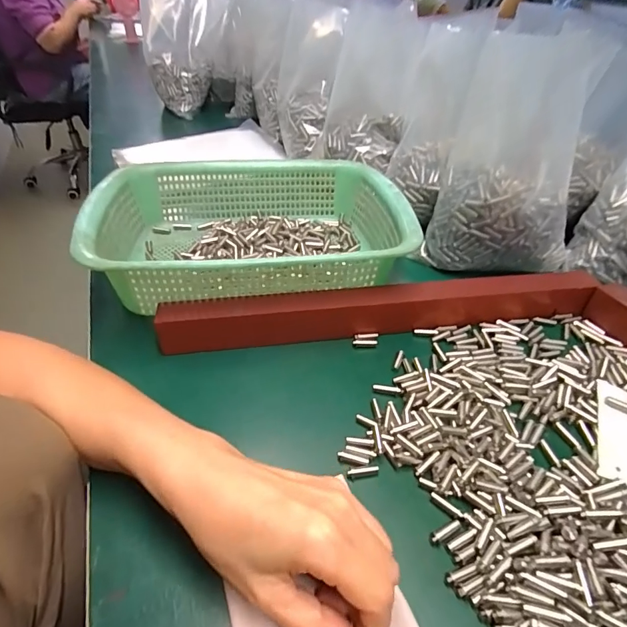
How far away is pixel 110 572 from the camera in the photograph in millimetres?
226

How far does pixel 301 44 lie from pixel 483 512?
690 mm

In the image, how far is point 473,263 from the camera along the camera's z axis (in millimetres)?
440

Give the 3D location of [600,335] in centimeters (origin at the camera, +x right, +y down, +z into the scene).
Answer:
(26.2, 2.0, 37.8)

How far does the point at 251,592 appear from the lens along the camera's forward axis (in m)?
0.193

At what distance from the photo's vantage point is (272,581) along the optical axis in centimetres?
19.3

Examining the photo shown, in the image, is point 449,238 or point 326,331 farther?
point 449,238

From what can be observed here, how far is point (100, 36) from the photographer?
171.4 centimetres

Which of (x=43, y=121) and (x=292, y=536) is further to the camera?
(x=43, y=121)

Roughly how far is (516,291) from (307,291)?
0.191 m

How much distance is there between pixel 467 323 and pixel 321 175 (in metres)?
0.249

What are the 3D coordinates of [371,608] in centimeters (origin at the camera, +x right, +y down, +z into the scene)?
(2.5, 12.9, 18.0)

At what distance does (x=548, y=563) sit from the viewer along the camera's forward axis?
8.71 inches

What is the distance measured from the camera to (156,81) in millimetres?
830

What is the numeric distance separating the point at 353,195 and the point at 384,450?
325 millimetres

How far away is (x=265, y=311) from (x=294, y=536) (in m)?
0.191

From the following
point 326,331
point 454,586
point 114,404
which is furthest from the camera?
point 326,331

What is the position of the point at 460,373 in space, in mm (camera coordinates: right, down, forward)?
(118, 49, 333)

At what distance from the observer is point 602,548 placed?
225 millimetres

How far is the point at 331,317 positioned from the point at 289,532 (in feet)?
0.643

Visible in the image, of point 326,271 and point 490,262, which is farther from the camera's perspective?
point 490,262

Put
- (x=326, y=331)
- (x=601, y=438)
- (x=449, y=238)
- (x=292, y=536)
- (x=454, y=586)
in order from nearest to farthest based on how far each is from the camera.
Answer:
(x=292, y=536), (x=454, y=586), (x=601, y=438), (x=326, y=331), (x=449, y=238)

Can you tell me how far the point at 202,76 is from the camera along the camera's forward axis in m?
0.851
